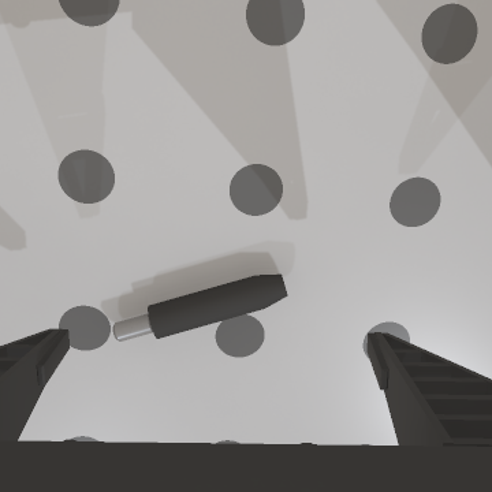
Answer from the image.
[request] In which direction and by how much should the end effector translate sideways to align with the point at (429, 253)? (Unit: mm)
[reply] 58 mm to the right.
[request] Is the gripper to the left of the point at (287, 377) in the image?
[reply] Yes.
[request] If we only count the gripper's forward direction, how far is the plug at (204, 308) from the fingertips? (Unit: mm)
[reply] 16 mm.
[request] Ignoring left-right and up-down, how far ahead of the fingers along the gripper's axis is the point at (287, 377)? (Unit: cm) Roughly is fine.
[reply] 3 cm.
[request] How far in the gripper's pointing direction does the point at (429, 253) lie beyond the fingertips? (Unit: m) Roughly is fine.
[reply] 0.03 m.
